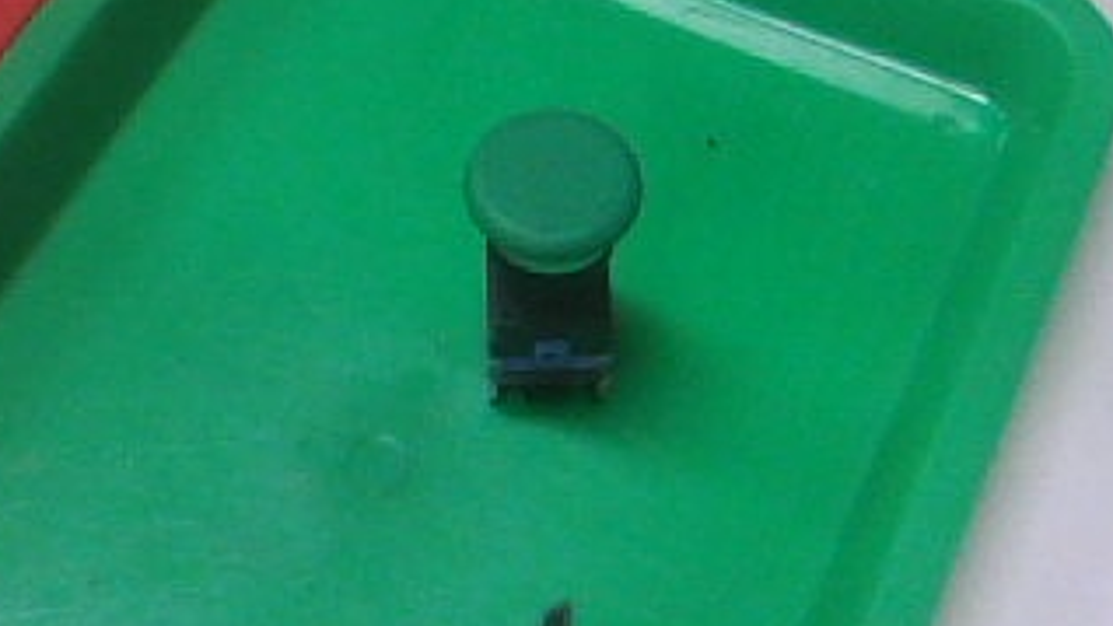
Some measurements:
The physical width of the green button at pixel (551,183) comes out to 0.037 meters.
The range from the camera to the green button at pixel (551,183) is 0.365 meters.
